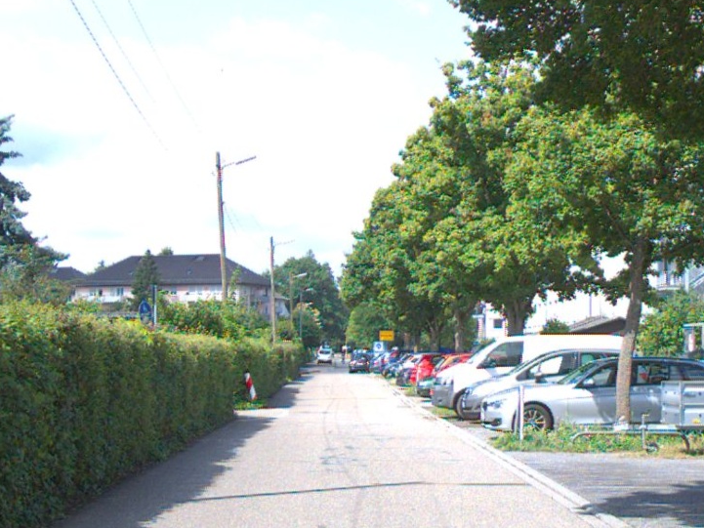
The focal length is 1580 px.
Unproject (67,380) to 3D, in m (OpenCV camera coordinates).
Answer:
(-2.60, 1.02, 14.48)

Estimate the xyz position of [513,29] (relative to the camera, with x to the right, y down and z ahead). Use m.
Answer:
(1.46, -2.02, 14.38)

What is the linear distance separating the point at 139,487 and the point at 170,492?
0.70 meters

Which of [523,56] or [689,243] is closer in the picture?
[523,56]

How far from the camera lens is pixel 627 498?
16.2 m

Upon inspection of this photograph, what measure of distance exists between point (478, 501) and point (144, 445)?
210 inches

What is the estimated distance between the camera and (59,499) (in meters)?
13.9

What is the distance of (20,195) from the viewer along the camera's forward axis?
247ft

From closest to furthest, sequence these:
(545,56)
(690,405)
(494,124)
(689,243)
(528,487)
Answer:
(545,56) < (528,487) < (690,405) < (689,243) < (494,124)

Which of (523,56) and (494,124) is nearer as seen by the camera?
(523,56)

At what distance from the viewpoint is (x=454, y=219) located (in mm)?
38558

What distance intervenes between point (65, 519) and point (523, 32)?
18.8ft

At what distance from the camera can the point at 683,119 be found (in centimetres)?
1557

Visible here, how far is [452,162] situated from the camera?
41.8m

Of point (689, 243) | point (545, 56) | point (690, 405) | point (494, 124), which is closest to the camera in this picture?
point (545, 56)

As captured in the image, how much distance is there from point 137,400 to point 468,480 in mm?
3968

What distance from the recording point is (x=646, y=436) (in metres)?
23.7

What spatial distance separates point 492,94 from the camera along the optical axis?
132 ft

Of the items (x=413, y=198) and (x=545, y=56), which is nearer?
(x=545, y=56)

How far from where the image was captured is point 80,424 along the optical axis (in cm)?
1447

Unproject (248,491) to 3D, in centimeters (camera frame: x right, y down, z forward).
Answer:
(-108, 227, 1639)

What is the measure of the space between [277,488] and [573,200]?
923 centimetres

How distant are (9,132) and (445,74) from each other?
3766 centimetres
